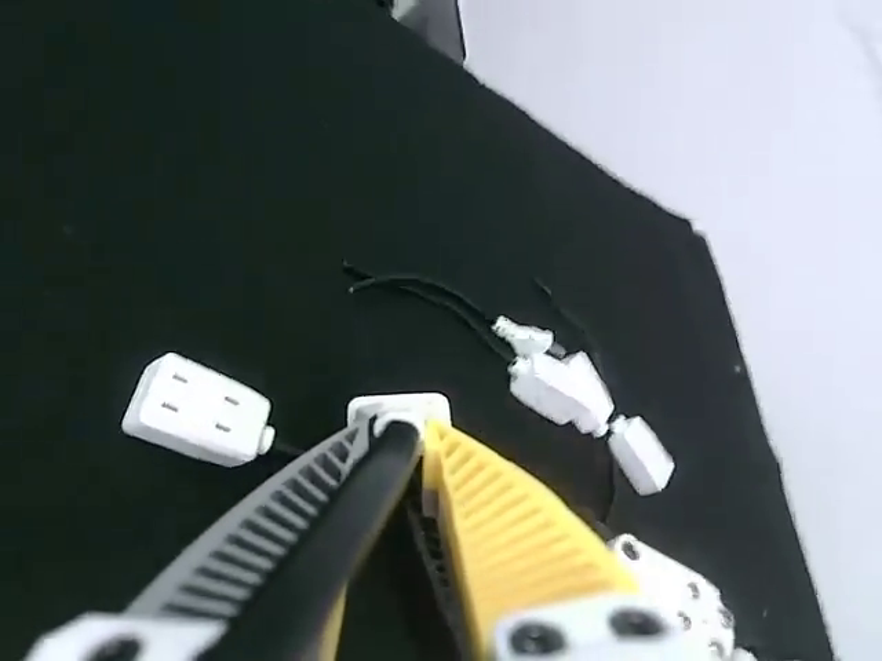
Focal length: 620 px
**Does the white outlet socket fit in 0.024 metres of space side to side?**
No

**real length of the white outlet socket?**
0.059 metres

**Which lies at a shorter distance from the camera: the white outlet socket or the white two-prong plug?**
The white two-prong plug

